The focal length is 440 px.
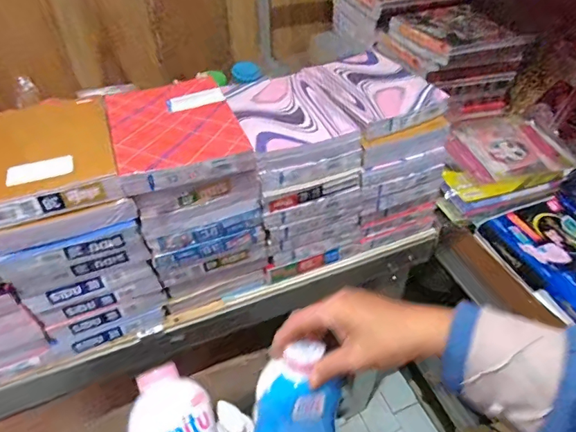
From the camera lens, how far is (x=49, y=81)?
1.030m

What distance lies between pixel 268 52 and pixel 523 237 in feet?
2.450

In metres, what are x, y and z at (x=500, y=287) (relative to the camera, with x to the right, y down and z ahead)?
(0.366, 0.123, 0.752)

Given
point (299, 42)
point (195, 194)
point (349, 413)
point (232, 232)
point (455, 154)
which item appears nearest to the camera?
point (195, 194)

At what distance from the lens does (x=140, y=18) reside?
3.424ft

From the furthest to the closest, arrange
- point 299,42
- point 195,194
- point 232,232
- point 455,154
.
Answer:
point 299,42
point 455,154
point 232,232
point 195,194

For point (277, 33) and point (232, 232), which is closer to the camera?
point (232, 232)

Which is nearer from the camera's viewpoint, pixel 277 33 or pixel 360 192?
pixel 360 192

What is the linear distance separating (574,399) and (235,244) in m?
0.453

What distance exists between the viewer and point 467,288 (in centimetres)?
82.8

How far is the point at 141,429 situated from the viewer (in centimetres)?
42.3

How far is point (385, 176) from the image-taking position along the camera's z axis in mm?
706

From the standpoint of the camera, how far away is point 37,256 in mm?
537

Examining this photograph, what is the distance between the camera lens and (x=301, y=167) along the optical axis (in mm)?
623

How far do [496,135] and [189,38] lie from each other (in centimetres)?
75.2

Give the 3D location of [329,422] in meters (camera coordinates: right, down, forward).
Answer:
(0.041, 0.203, 0.435)

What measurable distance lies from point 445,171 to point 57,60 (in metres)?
0.873

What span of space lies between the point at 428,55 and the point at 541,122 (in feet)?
1.155

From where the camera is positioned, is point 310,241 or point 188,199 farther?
point 310,241

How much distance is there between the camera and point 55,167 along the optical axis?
535 mm

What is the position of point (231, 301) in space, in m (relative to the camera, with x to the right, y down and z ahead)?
(-0.092, 0.141, 0.734)

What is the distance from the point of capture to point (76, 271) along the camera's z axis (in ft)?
1.878

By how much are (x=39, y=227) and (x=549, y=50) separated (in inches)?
39.61
